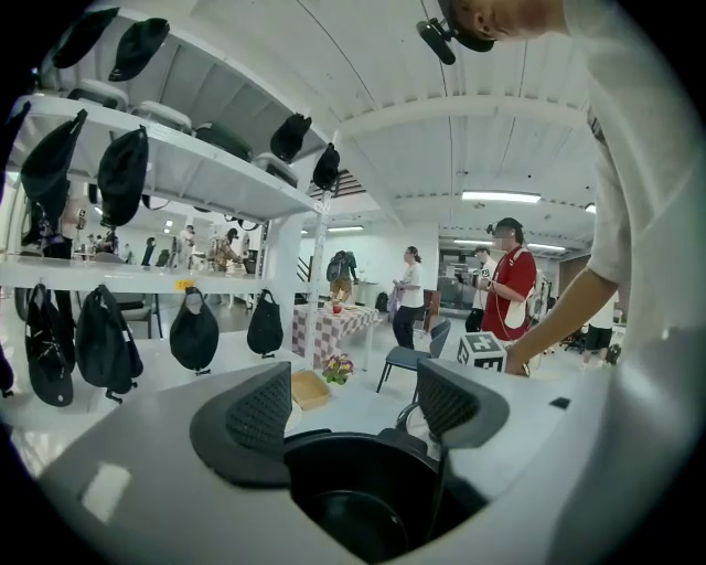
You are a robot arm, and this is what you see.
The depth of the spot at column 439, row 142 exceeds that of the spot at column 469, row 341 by one hundred thirty-eight centimetres.
